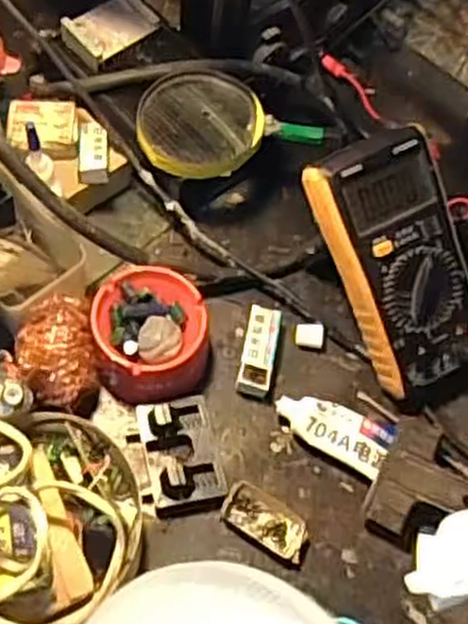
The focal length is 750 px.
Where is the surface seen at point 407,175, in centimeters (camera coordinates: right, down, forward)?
(11.2, -9.2, 51.6)

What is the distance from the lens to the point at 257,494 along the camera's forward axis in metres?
0.51

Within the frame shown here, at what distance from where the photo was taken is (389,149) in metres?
0.50

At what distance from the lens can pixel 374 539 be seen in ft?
1.69

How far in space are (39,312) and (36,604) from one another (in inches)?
6.88

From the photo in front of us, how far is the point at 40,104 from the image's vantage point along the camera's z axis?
22.10 inches

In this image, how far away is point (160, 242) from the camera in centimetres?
59.8

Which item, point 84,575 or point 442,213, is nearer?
point 84,575

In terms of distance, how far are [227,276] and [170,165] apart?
94 millimetres

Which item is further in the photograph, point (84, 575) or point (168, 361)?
point (168, 361)

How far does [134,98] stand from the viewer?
1.896 feet

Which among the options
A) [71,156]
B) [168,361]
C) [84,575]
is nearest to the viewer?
[84,575]

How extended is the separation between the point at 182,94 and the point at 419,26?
0.26 m

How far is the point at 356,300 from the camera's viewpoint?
1.739 ft

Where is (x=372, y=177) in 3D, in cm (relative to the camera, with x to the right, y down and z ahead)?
(8.8, -8.9, 50.5)

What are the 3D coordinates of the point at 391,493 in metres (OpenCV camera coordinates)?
(0.093, 0.109, 0.514)

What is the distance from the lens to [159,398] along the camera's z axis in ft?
1.73

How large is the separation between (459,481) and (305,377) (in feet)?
0.38

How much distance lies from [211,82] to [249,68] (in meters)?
0.04

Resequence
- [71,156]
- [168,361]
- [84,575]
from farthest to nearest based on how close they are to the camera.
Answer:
[71,156] → [168,361] → [84,575]

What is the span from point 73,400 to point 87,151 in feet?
0.62

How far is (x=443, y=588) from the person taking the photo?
14.26 inches
